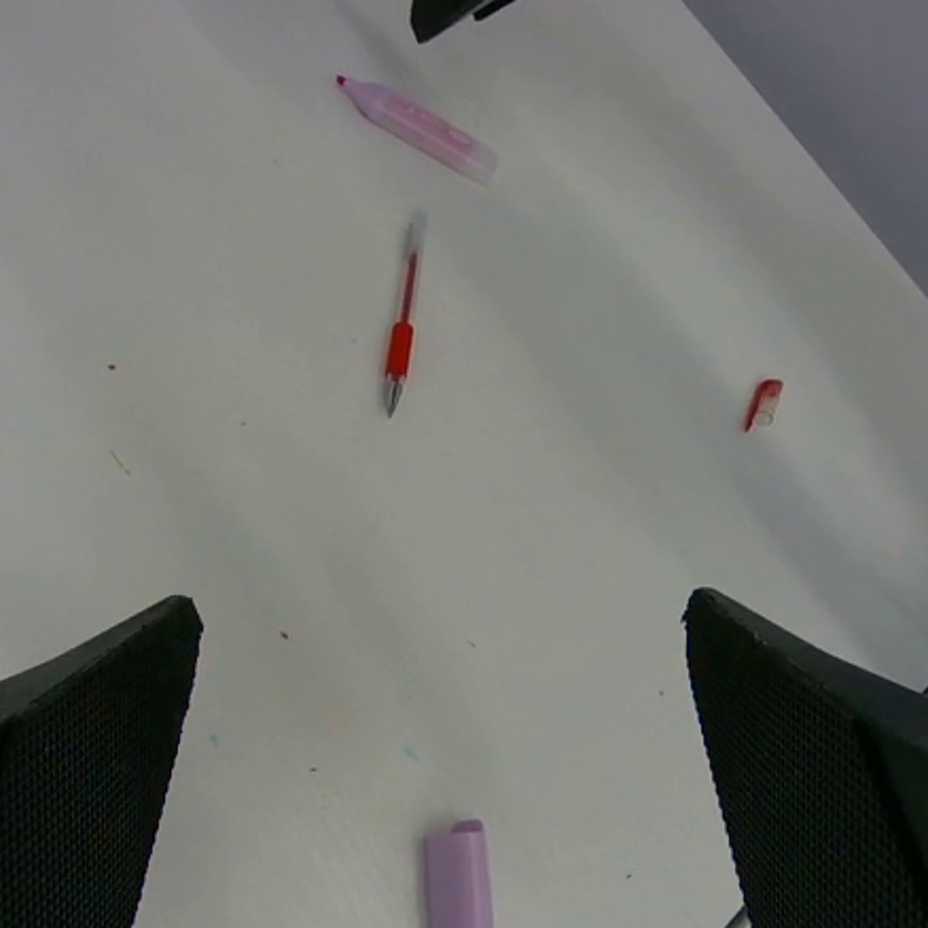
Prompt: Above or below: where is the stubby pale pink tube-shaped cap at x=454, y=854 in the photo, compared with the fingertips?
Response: Below

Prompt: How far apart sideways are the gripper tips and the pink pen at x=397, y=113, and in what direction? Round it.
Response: Left 1in

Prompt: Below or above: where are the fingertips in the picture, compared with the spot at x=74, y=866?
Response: Above

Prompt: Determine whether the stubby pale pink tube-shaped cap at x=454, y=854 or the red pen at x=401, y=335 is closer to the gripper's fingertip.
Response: The stubby pale pink tube-shaped cap

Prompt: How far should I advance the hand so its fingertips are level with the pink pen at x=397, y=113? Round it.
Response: About 16in

